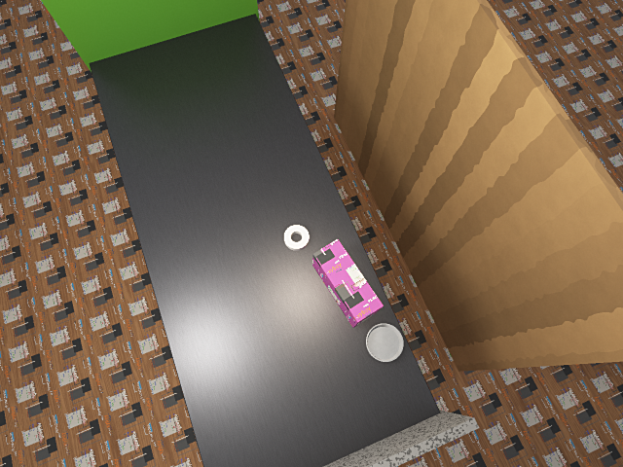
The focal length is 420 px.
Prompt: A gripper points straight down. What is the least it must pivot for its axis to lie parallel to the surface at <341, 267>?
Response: Approximately 90 deg

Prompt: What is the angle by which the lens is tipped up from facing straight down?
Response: Approximately 19 deg

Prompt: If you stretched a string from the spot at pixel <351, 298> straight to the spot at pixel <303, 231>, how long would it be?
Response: Approximately 0.249 m

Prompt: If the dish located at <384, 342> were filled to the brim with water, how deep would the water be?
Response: Approximately 0.017 m

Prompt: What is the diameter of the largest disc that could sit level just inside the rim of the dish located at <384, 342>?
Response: Approximately 0.088 m

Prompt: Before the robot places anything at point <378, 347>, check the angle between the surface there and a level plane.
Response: Approximately 0 deg

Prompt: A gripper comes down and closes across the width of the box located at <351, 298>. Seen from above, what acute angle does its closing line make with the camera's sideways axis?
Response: Approximately 34 deg

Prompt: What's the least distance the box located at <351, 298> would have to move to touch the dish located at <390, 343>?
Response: Approximately 0.025 m

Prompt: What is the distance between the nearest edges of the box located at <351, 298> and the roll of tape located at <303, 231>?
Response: Approximately 0.052 m

